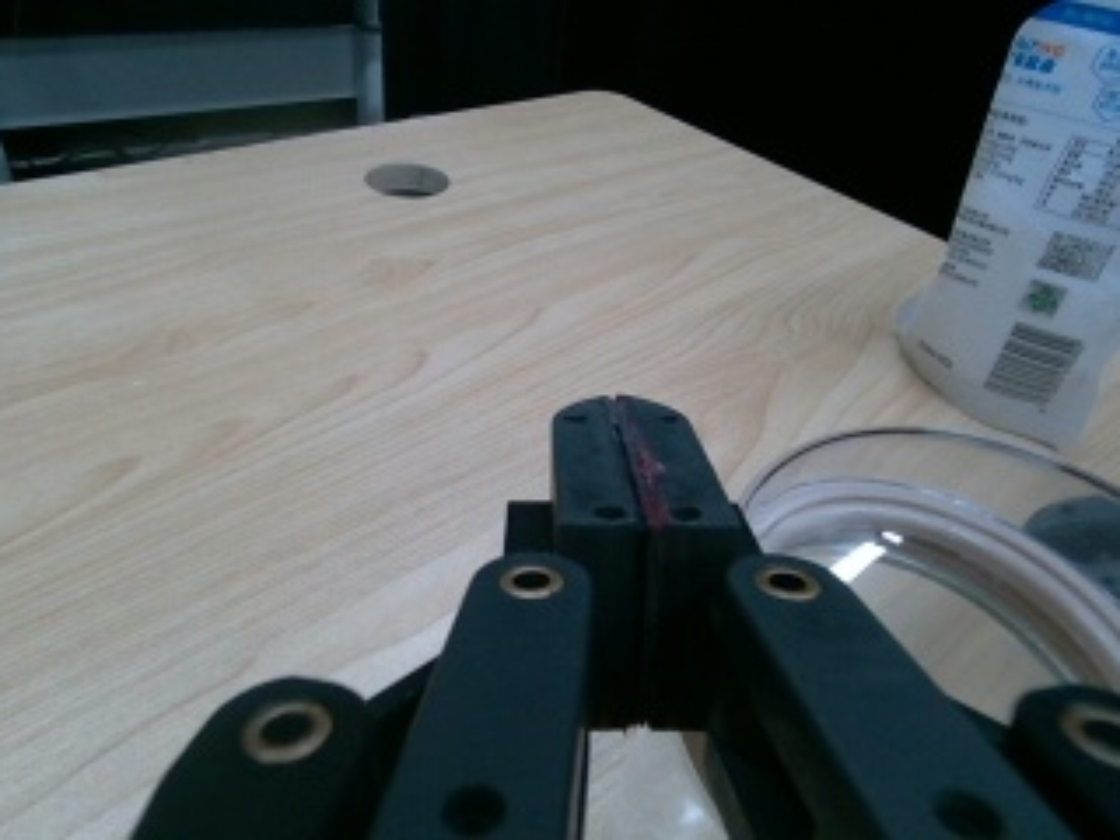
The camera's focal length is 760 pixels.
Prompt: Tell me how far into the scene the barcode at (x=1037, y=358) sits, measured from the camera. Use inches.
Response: 12 inches

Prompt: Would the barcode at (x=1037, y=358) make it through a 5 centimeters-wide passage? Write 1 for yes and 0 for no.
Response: 1

